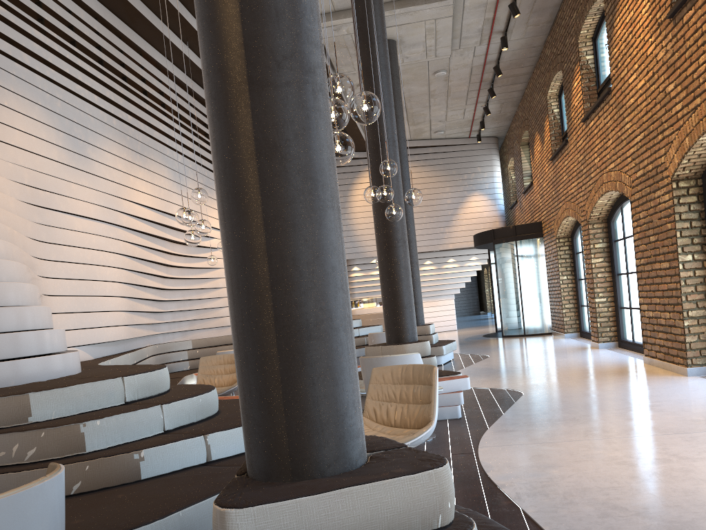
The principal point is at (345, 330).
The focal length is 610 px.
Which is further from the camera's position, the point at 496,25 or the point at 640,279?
the point at 496,25

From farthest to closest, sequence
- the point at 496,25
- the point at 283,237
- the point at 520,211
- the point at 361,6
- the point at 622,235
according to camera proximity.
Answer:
the point at 520,211, the point at 496,25, the point at 622,235, the point at 361,6, the point at 283,237

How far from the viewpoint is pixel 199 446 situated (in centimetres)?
346

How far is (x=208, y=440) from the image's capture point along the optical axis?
3.50 m

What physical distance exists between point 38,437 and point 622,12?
8361 millimetres

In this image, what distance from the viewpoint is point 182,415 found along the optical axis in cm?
374

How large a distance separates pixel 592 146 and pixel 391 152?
4544mm

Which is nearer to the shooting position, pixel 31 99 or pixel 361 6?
pixel 31 99

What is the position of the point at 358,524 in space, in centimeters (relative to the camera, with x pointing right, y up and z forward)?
(3, -52, 162)

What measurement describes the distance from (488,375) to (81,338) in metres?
5.42

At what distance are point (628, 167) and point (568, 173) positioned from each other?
3528mm

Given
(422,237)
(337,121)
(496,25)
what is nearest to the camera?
(337,121)

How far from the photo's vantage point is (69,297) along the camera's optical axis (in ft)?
21.1

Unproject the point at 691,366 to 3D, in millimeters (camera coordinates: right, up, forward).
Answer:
(3911, -399, 6887)

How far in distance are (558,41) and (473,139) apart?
26.4 ft

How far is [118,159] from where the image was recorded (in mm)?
7799

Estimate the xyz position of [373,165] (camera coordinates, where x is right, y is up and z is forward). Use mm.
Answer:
(315, 1895, 6995)

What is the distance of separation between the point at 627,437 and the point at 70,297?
550cm

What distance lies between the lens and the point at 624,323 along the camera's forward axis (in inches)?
406

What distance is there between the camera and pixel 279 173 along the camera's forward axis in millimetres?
1693

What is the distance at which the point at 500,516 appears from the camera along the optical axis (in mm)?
3230

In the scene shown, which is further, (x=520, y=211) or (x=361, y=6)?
(x=520, y=211)

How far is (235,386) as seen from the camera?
725cm
